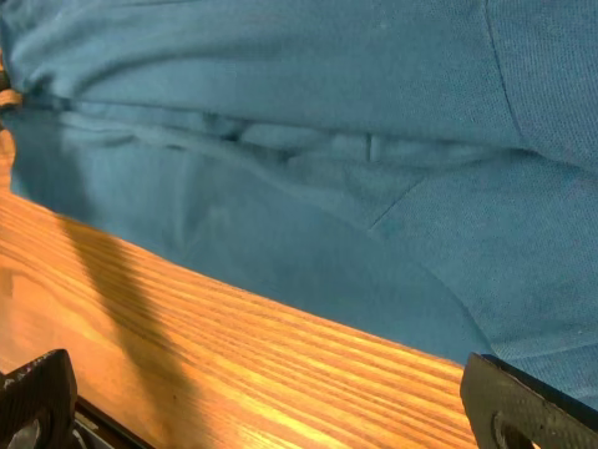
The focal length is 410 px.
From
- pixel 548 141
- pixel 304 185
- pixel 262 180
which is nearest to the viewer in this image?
pixel 548 141

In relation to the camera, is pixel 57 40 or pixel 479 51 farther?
pixel 57 40

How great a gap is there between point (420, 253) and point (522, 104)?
8.0 cm

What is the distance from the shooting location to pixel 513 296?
183 millimetres

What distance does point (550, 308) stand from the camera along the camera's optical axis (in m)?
0.176

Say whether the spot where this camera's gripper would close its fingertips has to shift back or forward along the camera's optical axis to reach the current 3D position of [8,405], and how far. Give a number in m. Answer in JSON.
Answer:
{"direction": "back", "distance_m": 0.027}

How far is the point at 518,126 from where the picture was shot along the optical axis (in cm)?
16.2

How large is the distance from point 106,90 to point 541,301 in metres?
0.333

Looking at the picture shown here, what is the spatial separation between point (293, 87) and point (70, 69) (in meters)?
0.233

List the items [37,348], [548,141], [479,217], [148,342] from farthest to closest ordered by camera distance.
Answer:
[37,348]
[148,342]
[479,217]
[548,141]

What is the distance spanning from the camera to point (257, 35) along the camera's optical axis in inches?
9.61

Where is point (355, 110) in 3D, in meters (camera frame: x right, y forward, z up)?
(0.028, 0.206, 0.058)

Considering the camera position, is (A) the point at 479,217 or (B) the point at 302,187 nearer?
(A) the point at 479,217

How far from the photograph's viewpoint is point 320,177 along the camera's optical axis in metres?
0.225

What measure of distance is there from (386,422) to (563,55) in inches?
8.28

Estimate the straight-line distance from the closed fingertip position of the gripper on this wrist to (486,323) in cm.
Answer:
13.2

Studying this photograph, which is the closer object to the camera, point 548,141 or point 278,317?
point 548,141

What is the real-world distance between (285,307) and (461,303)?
120mm

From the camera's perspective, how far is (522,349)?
183mm

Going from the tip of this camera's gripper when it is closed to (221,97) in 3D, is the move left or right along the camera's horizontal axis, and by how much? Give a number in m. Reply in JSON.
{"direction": "left", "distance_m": 0.047}

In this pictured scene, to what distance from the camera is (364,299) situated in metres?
0.230

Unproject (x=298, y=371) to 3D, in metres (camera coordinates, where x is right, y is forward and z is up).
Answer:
(-0.001, 0.279, -0.101)

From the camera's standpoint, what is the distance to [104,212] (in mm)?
370

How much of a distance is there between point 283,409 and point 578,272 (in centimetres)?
20.9

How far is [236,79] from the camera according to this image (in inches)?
10.10

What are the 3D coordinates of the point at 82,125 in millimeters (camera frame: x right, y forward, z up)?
(-199, 359, 91)

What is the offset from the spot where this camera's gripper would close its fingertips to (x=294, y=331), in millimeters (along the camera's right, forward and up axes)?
(2, 181, -38)
